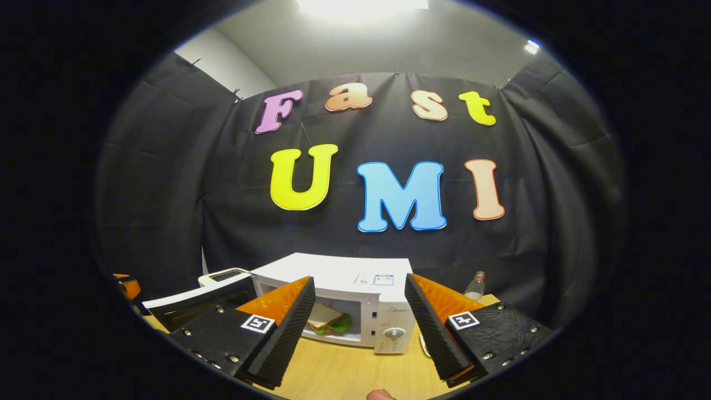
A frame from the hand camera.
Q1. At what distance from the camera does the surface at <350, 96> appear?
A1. 75.4 centimeters.

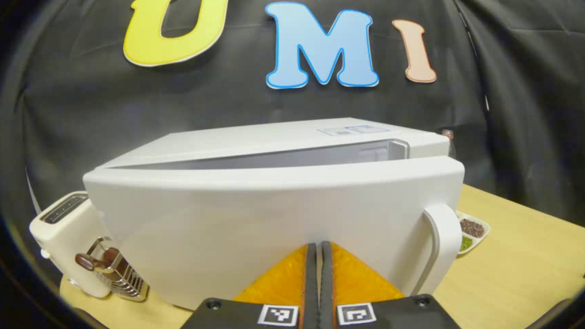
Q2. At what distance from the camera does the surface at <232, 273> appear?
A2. 14.9 centimeters.

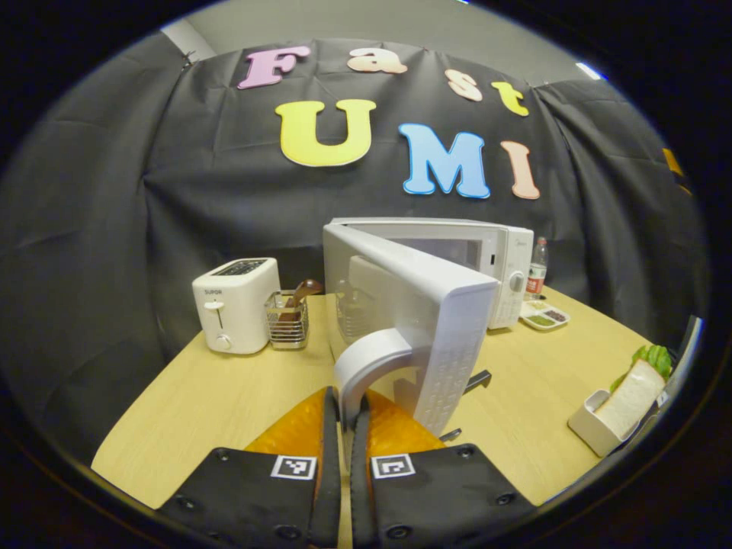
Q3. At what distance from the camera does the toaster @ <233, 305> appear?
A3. 39.6 centimeters.

